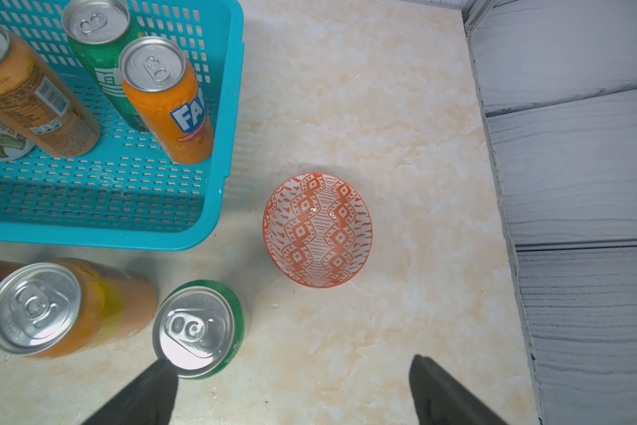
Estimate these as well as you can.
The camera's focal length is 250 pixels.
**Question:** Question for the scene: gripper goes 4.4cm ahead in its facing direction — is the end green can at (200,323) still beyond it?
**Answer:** yes

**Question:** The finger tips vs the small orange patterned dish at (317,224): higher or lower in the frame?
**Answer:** lower

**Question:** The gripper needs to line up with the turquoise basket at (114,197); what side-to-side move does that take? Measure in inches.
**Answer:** left by 8.5in

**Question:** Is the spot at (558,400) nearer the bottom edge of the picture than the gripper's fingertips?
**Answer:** yes

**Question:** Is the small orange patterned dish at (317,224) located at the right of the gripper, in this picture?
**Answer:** yes

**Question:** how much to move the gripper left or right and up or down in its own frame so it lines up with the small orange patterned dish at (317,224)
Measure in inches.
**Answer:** right by 1.0in and down by 2.0in

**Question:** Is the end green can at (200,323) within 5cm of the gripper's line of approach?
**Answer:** no

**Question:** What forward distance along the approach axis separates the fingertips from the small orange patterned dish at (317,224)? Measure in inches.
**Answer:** 8.1in

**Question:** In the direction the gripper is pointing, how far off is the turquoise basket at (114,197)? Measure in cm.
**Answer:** 20.8cm

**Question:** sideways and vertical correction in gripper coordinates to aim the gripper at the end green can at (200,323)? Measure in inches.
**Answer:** left by 2.6in and down by 1.8in

